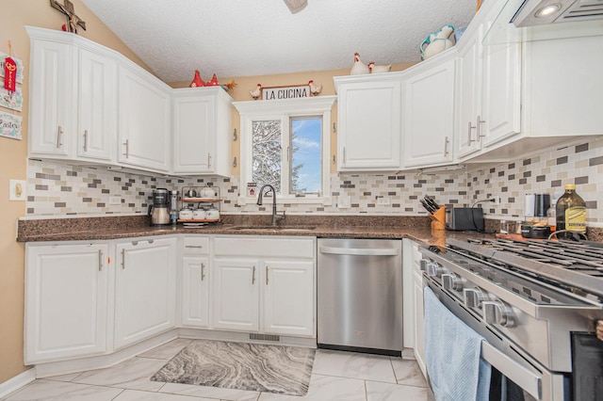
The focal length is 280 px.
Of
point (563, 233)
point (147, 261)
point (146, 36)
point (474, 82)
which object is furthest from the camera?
point (146, 36)

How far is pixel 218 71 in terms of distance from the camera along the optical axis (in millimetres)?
2934

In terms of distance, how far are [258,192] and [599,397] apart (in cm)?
269

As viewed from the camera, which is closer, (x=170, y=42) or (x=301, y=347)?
(x=301, y=347)

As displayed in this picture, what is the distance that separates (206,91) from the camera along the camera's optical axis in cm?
272

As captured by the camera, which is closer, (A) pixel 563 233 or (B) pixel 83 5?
(A) pixel 563 233

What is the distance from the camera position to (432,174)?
265 cm

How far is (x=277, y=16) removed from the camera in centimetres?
228

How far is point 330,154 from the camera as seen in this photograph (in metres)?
2.84

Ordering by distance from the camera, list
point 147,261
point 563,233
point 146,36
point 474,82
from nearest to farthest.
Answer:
point 563,233, point 474,82, point 147,261, point 146,36

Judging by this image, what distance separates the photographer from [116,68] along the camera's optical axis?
212 cm

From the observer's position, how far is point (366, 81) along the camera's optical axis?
95.3 inches

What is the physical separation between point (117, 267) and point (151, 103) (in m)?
1.45

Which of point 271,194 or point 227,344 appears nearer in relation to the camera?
point 227,344

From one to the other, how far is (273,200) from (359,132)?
104 cm

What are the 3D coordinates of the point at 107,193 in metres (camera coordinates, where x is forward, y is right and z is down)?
(2.43, -1.69, -0.06)

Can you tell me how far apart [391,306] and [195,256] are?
1.60m

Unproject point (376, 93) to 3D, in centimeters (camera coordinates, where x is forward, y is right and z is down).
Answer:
(241, 65, -93)

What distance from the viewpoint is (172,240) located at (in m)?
2.32

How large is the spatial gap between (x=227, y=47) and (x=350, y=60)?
3.87 ft

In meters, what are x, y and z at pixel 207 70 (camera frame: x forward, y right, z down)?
(2.93, -0.99, -1.37)

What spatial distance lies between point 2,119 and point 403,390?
2.93 meters

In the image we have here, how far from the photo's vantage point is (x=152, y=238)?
2.17 m
